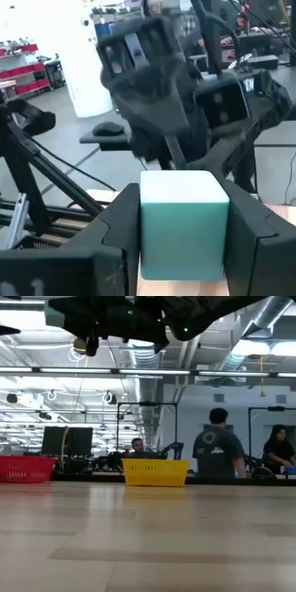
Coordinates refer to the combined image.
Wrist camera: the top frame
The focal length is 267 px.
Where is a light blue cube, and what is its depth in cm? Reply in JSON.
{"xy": [181, 215], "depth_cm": 8.2}
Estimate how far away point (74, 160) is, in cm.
293.9
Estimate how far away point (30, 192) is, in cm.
55.4
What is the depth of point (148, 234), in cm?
8.4
